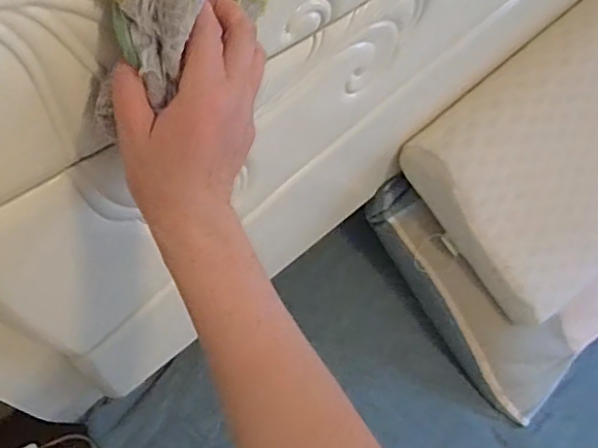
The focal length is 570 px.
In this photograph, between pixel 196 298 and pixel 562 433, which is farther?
pixel 562 433

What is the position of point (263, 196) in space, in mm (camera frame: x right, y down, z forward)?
(-38, -29, 600)

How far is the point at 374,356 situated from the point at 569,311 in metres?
0.293

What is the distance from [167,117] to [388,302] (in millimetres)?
698

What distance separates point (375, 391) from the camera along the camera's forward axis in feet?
3.088

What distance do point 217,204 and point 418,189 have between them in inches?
20.73

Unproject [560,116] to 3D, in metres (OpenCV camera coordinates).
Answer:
(0.346, -0.145, 0.816)

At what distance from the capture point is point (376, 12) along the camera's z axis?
52.1 centimetres

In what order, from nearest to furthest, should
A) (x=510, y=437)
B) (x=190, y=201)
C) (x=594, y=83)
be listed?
(x=190, y=201)
(x=594, y=83)
(x=510, y=437)

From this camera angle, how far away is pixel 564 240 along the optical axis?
848 millimetres

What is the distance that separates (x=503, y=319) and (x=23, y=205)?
0.682m

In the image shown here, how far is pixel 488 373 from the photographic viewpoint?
0.894 metres

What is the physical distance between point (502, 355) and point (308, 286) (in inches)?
12.15

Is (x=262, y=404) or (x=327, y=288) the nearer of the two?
(x=262, y=404)

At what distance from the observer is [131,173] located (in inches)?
12.51

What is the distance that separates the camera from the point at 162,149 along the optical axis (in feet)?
1.023

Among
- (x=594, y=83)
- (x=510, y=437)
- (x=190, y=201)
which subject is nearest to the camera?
(x=190, y=201)

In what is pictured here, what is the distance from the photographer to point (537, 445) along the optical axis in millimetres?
934

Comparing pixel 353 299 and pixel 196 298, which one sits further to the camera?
pixel 353 299

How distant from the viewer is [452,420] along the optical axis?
899 mm

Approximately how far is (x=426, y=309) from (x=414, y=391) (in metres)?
0.128

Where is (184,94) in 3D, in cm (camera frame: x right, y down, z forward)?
(-6.3, -7.1, 30.7)

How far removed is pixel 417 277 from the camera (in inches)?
35.62
